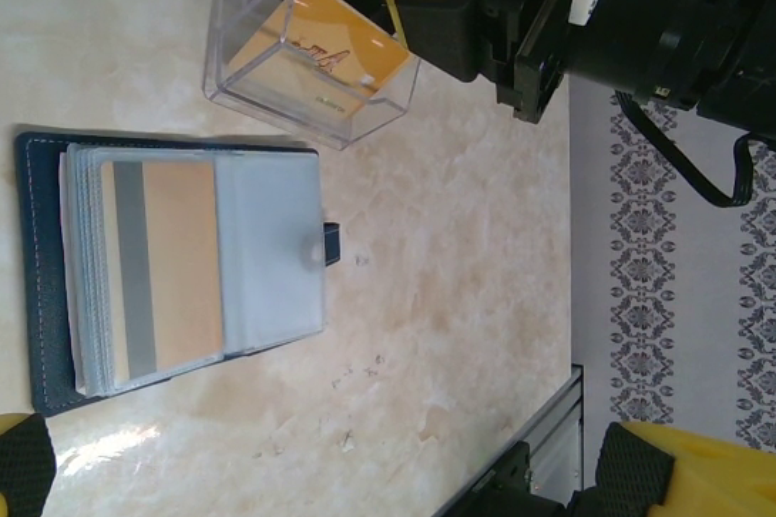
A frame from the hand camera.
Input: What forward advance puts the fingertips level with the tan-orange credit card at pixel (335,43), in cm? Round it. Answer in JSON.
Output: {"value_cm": 22}
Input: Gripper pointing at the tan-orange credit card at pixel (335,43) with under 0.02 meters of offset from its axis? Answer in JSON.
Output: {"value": false}
